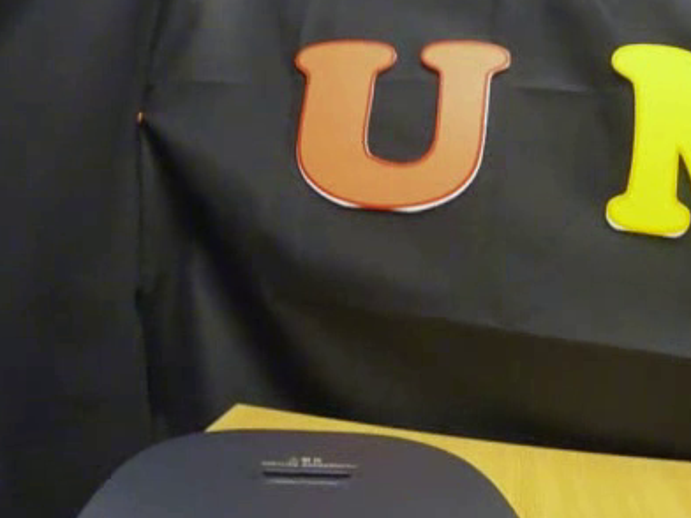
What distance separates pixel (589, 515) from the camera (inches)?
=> Roughly 19.9 inches
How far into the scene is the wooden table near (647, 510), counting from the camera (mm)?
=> Roughly 509 millimeters
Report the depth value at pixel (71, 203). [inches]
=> Roughly 31.5 inches
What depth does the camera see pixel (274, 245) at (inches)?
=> Roughly 30.6 inches
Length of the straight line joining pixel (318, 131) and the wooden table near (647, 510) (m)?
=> Roughly 0.702 meters
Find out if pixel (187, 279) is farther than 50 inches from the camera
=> No
